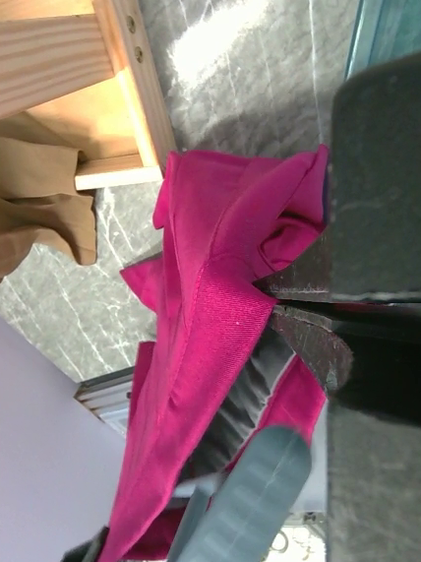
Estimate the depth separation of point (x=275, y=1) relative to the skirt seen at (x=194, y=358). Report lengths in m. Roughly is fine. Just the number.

0.16

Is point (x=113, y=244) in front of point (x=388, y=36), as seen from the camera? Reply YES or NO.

NO

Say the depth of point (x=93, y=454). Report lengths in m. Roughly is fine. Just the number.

0.80

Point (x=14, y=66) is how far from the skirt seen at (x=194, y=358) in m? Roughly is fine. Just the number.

0.21

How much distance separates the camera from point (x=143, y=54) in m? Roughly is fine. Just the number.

0.34

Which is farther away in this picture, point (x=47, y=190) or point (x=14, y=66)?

point (x=47, y=190)

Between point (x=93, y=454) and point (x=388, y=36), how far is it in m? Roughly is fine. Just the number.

0.84

